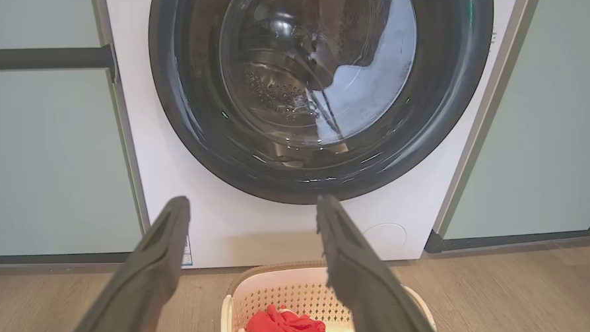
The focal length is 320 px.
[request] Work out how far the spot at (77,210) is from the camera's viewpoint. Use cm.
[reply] around 58.7 cm
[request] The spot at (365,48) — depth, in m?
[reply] around 0.518 m
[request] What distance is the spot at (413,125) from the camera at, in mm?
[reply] around 551 mm
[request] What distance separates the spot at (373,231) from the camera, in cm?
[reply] around 71.9 cm
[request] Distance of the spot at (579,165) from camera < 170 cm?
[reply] yep
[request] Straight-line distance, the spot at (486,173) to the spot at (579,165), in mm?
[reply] around 218 mm
